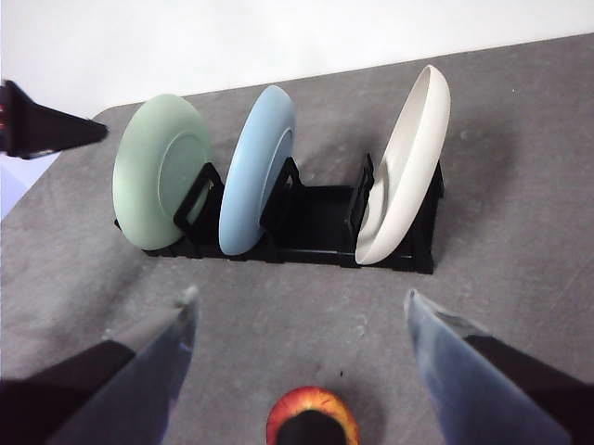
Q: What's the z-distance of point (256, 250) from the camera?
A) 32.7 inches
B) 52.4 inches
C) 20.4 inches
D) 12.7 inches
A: C
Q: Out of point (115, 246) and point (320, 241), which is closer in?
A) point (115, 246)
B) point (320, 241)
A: B
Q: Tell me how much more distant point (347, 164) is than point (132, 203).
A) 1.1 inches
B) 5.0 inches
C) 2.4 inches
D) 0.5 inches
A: B
